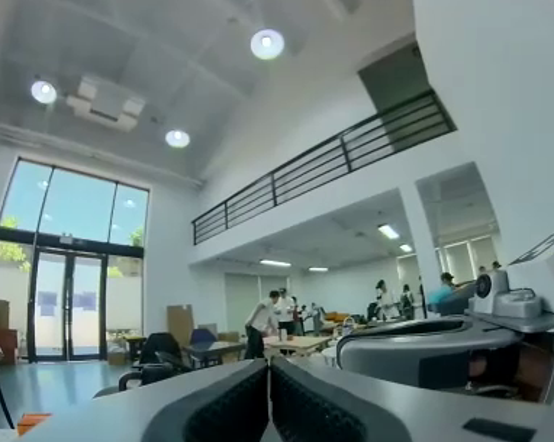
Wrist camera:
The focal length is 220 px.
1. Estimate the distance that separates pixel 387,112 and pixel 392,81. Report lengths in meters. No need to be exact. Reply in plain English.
~0.7 m
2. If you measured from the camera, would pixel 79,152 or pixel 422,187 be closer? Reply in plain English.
Pixel 422,187 is closer.
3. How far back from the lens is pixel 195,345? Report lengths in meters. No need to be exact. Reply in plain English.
Looks like 2.5 m.
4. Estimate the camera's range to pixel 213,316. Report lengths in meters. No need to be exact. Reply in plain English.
Approximately 5.2 m.
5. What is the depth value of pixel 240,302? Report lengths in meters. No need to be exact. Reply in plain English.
That's 5.8 m.
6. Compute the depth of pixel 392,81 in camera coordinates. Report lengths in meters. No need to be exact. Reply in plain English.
It's about 3.2 m away.
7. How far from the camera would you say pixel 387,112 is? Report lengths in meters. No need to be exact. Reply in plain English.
3.1 m or so.
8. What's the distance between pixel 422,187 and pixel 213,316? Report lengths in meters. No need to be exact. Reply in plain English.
Around 5.2 m, point to point.
